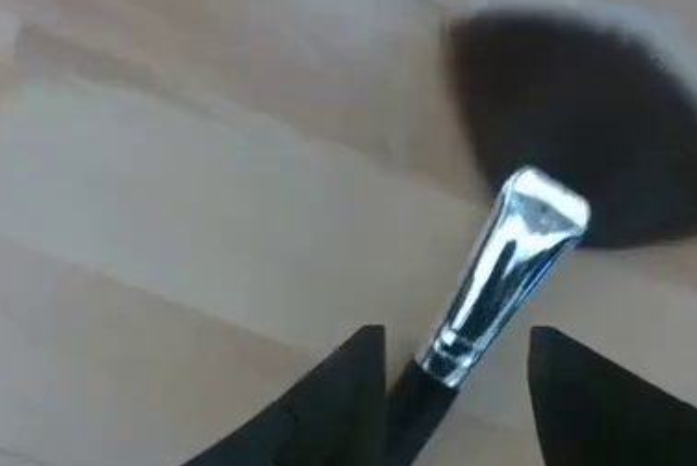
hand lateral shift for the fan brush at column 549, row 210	Right 2 cm.
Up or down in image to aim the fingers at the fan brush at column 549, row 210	Up.
